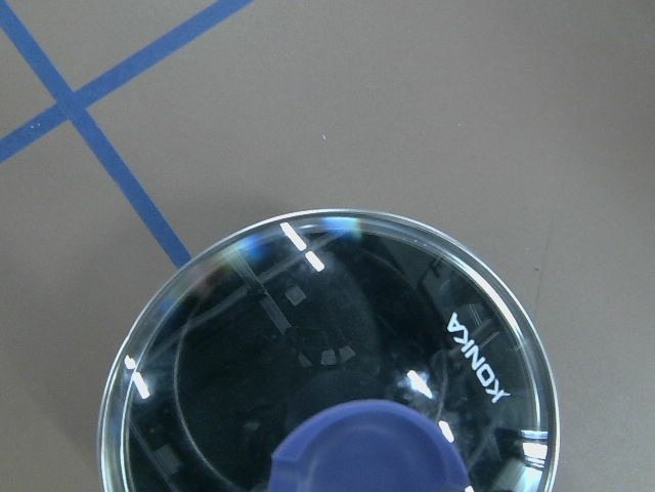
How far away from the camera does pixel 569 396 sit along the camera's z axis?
288 mm

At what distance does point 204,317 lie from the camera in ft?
0.739

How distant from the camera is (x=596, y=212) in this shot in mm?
288

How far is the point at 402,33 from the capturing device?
0.271m

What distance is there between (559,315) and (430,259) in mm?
108

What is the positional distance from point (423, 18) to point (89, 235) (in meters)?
0.221

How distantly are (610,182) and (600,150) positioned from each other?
21 mm

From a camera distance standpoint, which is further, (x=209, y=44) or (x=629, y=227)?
(x=629, y=227)

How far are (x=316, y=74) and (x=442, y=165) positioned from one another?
0.088 meters

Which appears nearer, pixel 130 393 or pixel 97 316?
pixel 130 393

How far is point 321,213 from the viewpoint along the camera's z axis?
221 millimetres

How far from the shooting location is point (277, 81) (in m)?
0.263

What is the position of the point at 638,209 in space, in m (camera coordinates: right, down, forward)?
(0.191, -0.024, 0.291)

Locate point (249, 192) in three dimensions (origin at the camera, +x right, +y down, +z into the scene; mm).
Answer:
(-43, -31, 262)

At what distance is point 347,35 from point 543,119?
126mm

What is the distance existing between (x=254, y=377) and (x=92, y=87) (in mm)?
174

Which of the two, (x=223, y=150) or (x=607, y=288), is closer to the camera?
(x=223, y=150)

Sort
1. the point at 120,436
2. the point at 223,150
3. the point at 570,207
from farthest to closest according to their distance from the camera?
the point at 570,207 > the point at 223,150 > the point at 120,436

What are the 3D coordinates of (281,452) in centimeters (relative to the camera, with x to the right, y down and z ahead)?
(-1.4, 6.3, 14.7)

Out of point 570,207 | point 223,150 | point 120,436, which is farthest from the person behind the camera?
point 570,207

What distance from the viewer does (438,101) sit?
0.900 ft

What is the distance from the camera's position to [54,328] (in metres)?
0.252

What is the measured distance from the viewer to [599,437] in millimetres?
292
